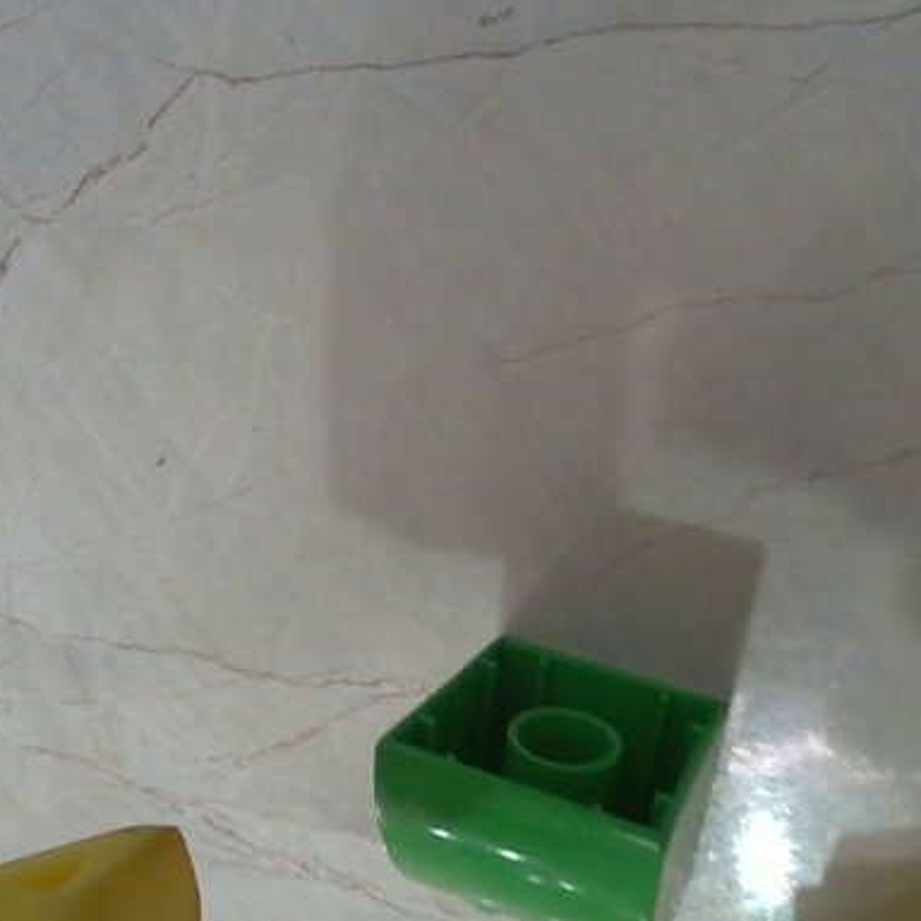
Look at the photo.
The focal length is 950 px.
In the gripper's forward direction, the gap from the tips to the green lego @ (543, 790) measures 11mm.
